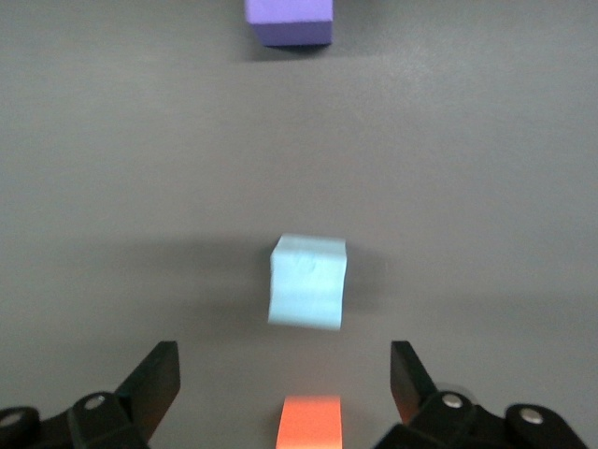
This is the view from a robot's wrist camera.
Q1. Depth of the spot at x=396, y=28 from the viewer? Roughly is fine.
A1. approx. 0.30 m

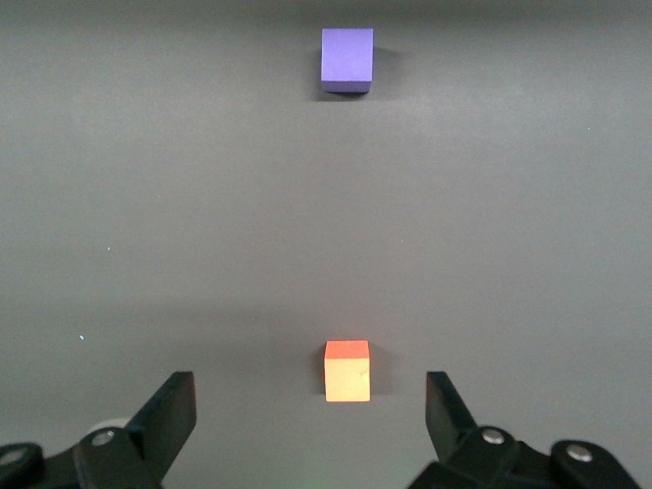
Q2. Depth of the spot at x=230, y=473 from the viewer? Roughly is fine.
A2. approx. 0.63 m

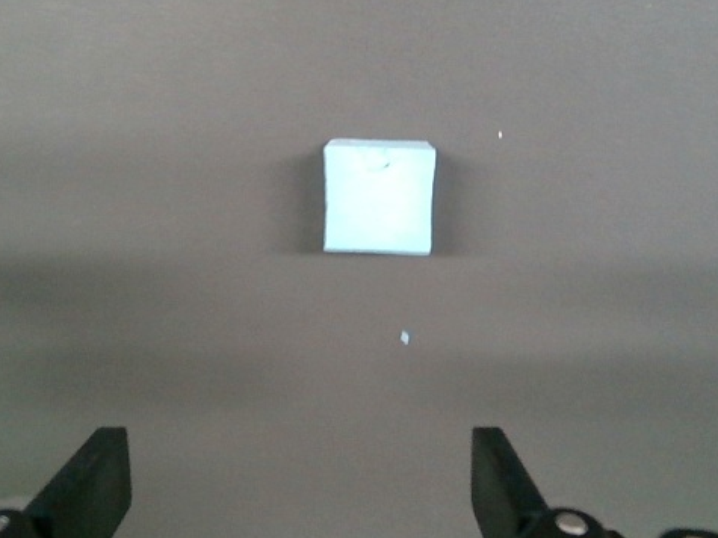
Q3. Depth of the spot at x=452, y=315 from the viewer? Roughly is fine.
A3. approx. 0.40 m

